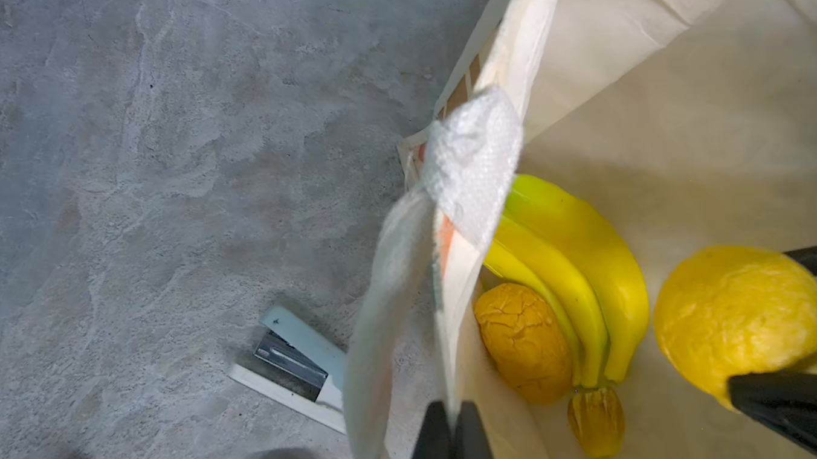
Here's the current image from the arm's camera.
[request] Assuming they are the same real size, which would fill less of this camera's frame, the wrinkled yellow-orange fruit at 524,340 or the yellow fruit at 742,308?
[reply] the wrinkled yellow-orange fruit
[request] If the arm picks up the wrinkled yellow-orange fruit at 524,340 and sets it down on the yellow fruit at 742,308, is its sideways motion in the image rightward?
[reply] yes
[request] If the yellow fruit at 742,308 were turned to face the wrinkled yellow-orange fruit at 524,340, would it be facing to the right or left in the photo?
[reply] left
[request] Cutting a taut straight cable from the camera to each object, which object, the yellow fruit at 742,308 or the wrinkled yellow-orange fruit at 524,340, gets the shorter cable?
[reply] the yellow fruit
